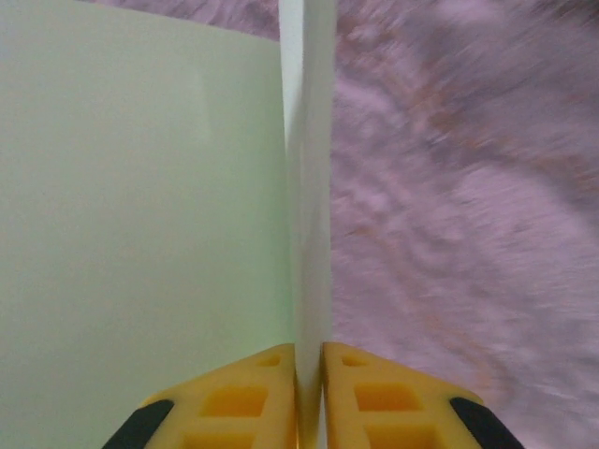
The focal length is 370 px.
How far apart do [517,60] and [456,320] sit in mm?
151

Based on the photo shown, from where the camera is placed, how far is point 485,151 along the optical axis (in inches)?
8.06

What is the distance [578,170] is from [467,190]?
0.06 meters

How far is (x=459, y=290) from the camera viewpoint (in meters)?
0.20

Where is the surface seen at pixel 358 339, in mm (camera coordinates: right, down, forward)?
(30, 63, 203)

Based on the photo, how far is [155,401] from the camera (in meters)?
0.06

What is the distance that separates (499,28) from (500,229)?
11.5 cm

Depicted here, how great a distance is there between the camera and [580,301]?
19.8cm

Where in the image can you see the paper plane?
(141, 187)

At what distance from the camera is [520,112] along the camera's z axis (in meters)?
0.20

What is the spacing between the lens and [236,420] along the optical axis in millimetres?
58

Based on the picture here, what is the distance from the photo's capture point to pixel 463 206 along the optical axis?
20.4 centimetres

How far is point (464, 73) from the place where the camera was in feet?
0.68

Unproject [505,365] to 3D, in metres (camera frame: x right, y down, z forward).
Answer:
(0.110, 0.077, 0.198)

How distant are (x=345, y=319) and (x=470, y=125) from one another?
0.13m

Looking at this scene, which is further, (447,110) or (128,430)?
(447,110)

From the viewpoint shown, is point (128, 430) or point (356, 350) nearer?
point (128, 430)
